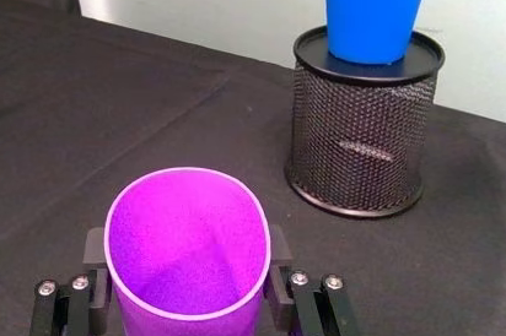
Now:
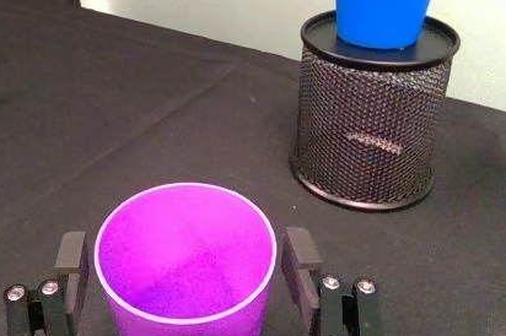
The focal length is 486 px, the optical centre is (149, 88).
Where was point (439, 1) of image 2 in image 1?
[432, 8]
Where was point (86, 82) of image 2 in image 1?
[88, 92]
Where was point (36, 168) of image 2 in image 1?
[40, 178]
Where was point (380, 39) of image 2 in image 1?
[368, 56]
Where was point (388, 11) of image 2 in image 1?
[375, 29]
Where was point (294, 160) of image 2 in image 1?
[289, 168]
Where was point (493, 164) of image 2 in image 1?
[479, 172]
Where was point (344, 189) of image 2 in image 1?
[336, 197]
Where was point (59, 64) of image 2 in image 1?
[61, 74]
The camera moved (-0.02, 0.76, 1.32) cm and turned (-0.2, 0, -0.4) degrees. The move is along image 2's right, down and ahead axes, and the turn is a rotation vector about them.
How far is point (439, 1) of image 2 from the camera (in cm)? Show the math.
Same point in image 1: (432, 8)
Lens distortion: small
With the camera's turn undone = (432, 8) rotated by (0.2, 0, 0.4) degrees = (433, 8)
Shift in y = 8 − 1 = 7 px, too small to triangulate
Estimated depth ≈ 64.2 cm
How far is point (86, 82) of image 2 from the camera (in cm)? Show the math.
Same point in image 1: (88, 92)
Lens distortion: small
With the camera's turn undone = (88, 92) rotated by (0.2, 0, 0.4) degrees = (88, 90)
Shift in y = 90 − 82 = 8 px, too small to triangulate
Estimated depth ≈ 47.1 cm
